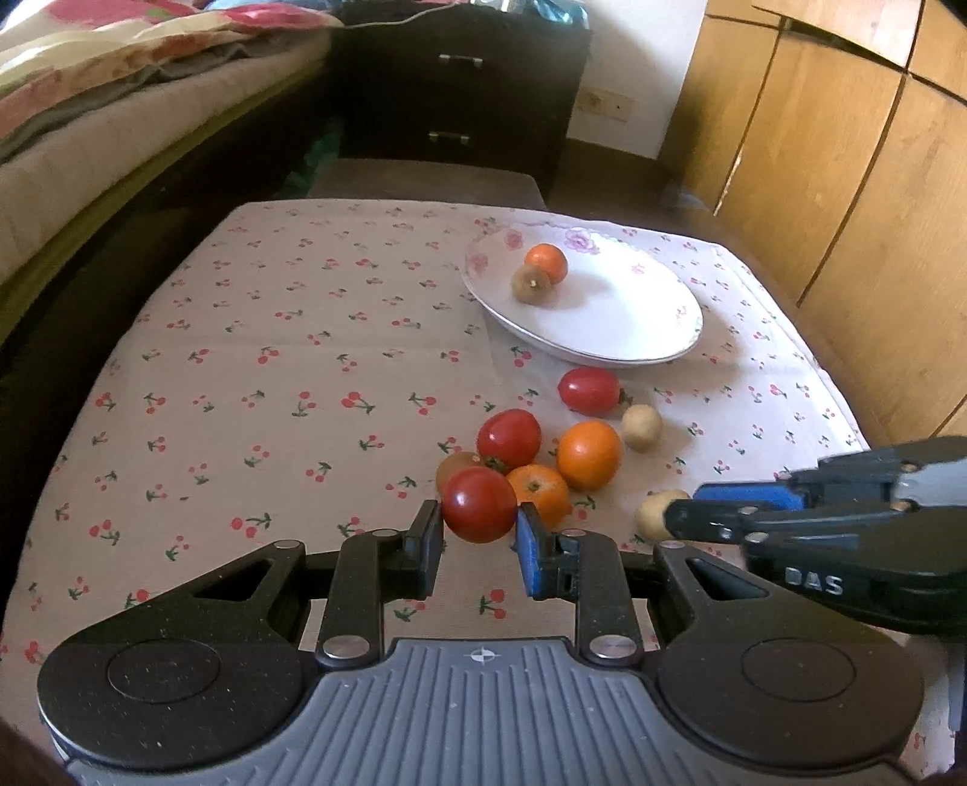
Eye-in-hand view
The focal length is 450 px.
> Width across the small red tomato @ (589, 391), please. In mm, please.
34 millimetres
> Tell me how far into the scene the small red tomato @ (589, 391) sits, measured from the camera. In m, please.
0.256 metres
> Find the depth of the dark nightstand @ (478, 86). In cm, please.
82.8 centimetres
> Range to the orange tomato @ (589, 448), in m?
0.216 metres
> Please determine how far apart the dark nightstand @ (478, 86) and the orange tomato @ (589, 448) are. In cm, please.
96.3 centimetres
